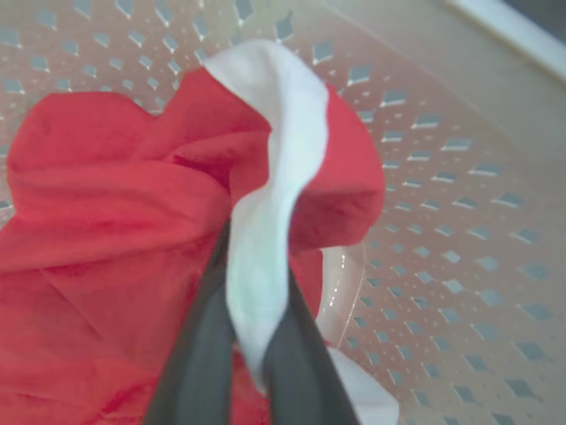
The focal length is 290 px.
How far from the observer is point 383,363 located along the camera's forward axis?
0.15 m

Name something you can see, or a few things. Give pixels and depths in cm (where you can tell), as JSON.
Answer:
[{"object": "clothing", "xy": [114, 235]}, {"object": "basket", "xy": [469, 235], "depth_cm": 11.1}]

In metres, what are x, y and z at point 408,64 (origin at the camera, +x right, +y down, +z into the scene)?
(0.033, -0.038, 0.076)

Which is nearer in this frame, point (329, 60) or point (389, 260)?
point (329, 60)

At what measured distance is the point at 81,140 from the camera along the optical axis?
0.395 ft

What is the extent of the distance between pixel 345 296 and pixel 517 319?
0.09m

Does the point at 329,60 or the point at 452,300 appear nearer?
the point at 329,60

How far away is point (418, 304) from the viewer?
13.6 centimetres

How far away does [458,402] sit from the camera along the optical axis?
0.11 meters

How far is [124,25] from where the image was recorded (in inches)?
3.60

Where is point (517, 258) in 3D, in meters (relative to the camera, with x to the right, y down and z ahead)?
(0.075, 0.015, 0.098)

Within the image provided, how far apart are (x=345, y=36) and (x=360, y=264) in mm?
126

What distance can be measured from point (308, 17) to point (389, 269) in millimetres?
122

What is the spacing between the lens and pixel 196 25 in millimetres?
88

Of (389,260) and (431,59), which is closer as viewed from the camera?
(431,59)

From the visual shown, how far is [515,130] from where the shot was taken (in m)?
0.08

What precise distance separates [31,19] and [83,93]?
0.04 metres

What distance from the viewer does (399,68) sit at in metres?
0.08
